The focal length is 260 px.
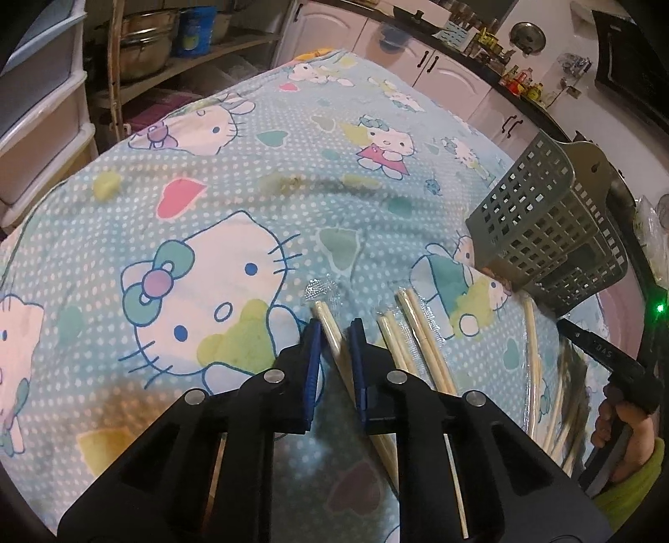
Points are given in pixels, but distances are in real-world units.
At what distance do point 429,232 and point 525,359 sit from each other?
140 millimetres

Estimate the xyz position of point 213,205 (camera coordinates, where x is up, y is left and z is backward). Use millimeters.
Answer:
(35, 70, -135)

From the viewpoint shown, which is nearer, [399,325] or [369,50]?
[399,325]

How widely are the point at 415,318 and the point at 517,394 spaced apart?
11.6 centimetres

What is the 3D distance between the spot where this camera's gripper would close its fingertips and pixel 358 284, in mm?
31

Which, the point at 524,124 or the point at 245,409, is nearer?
the point at 245,409

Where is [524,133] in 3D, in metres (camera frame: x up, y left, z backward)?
(0.594, -0.855, -0.800)

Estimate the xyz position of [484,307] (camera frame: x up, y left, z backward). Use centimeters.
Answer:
(-3.1, -11.5, -17.2)

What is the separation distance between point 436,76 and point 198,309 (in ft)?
5.426

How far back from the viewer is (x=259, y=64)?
114.5 cm

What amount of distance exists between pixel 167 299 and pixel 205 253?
31 mm

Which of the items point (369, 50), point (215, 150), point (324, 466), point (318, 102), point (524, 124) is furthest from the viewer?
point (369, 50)

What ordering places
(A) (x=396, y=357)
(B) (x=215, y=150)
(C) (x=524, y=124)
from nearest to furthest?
(A) (x=396, y=357) → (B) (x=215, y=150) → (C) (x=524, y=124)

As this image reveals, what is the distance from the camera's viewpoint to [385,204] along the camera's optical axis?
187 mm

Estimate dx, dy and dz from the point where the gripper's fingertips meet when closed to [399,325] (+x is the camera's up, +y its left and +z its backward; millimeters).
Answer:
(2, -37, -9)

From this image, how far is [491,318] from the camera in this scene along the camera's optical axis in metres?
0.170

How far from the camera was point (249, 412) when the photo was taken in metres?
0.062

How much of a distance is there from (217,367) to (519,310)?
0.779ft

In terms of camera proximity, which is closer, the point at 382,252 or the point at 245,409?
the point at 245,409

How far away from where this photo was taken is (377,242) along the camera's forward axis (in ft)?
0.537

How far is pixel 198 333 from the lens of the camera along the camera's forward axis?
0.327ft

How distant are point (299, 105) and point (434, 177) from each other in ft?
0.529

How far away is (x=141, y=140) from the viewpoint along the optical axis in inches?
5.01

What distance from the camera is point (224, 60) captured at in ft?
2.698

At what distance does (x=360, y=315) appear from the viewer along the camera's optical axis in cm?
13.4

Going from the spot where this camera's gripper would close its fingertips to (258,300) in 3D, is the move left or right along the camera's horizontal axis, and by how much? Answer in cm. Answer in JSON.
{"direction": "left", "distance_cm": 3.6}

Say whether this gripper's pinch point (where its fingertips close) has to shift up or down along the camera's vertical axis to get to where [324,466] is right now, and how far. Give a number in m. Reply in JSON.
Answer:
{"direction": "down", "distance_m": 0.053}
